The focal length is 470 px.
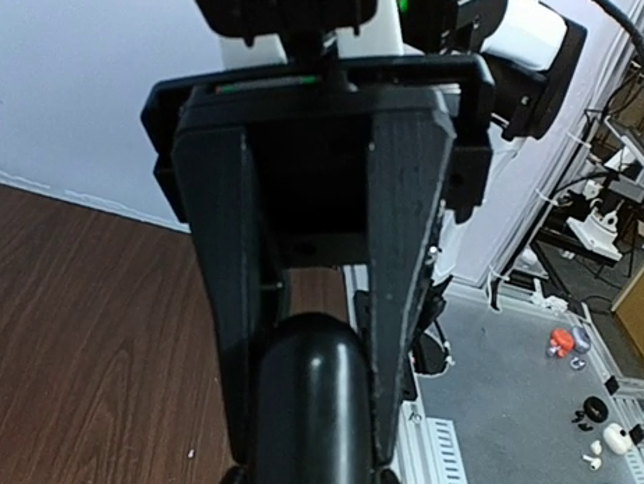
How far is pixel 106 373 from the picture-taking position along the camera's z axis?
45.2 cm

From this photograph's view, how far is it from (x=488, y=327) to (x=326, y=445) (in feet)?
2.439

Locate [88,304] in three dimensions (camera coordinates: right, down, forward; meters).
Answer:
(-0.282, 0.076, 0.516)

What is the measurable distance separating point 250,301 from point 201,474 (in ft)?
1.239

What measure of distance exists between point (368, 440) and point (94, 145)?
71.9 cm

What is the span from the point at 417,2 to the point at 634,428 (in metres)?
0.764

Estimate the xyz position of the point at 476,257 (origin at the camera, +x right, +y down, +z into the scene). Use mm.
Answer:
(280, 27, 823)

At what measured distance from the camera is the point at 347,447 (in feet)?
0.251

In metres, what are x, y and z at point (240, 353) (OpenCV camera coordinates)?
(-0.017, 0.023, 0.095)

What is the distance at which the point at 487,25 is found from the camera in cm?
21.7

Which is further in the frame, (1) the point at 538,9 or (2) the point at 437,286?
(2) the point at 437,286

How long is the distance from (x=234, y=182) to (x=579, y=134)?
2.419 feet

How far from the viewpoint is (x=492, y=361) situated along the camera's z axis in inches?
26.90

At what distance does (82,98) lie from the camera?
62.9 cm

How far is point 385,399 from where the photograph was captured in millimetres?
91

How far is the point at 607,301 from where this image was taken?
278.0 centimetres

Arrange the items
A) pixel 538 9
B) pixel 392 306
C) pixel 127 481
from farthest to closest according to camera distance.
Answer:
1. pixel 127 481
2. pixel 538 9
3. pixel 392 306

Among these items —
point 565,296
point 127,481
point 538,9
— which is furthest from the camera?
point 565,296

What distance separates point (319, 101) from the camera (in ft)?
0.365

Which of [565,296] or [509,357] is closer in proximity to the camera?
[509,357]

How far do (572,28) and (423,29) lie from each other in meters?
0.246

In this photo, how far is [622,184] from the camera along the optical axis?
74.4 centimetres

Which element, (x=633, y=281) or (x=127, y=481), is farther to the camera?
(x=633, y=281)
